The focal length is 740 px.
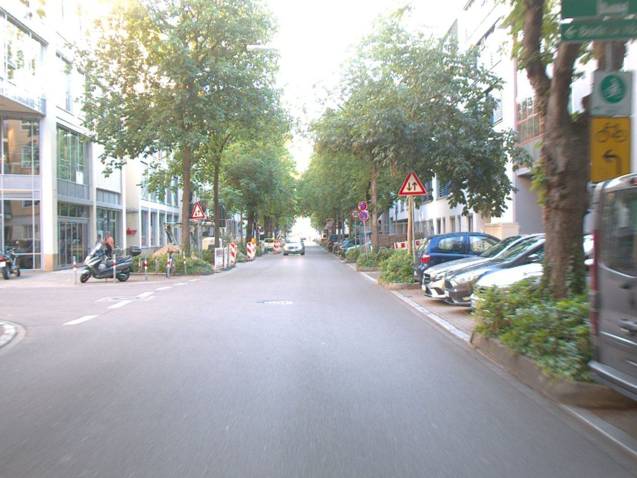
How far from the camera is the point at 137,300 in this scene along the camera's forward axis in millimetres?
17549

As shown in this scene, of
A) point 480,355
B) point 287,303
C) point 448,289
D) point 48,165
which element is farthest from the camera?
point 48,165

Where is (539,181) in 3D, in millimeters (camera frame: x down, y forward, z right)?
(-691, 9352, 2801)

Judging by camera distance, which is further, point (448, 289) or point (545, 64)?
point (448, 289)

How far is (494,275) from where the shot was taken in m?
12.2

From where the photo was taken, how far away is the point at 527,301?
9.82 metres

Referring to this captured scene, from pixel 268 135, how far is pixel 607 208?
3369cm

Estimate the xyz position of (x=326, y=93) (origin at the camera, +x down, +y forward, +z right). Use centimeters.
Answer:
(-676, 3618, 40)

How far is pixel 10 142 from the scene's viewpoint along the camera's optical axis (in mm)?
37151

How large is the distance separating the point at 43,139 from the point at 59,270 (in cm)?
558

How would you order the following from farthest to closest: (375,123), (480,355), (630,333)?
1. (375,123)
2. (480,355)
3. (630,333)

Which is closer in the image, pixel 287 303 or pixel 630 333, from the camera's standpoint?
pixel 630 333

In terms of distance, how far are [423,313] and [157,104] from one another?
2268cm

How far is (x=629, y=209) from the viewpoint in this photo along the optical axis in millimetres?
5673

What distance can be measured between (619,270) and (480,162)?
1735 cm

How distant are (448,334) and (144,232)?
43.0m

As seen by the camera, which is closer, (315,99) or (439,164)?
(439,164)

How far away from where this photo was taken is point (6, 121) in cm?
3448

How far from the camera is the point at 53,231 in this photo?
32771mm

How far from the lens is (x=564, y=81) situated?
29.2 feet

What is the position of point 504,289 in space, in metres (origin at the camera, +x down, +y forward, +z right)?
(0.77, 11.69, 2.94)

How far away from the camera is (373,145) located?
22.2m

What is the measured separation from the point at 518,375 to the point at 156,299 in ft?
37.1
